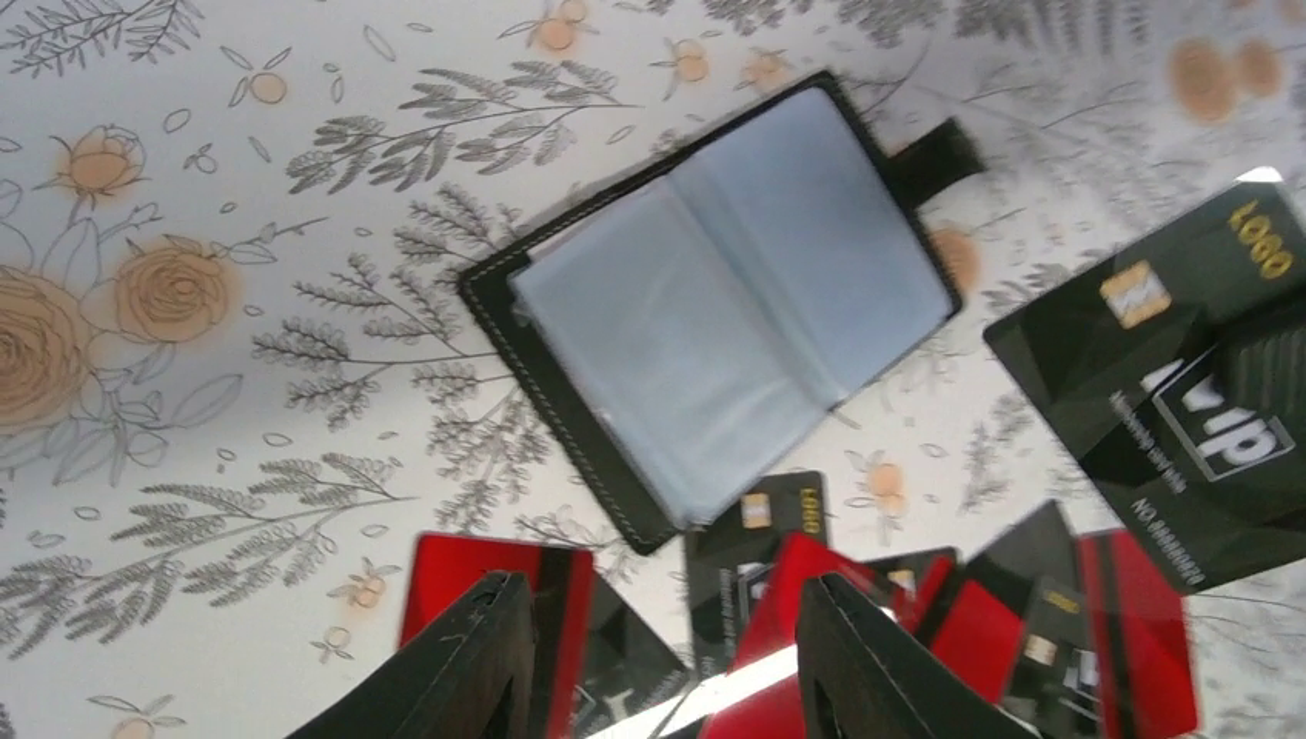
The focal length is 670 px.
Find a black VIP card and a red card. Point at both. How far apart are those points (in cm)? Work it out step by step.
Black VIP card: at (732, 547), depth: about 22.2 cm
Red card: at (450, 562), depth: about 19.6 cm
Difference in the image plane: about 8.6 cm
Depth difference = 22.2 - 19.6 = 2.6 cm
Straight-line distance = sqrt(difference in the image plane^2 + depth difference^2) = sqrt(8.6^2 + 2.6^2) = 9.0 cm
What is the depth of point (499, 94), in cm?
21.2
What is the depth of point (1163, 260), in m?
0.12
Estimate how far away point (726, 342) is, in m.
0.21
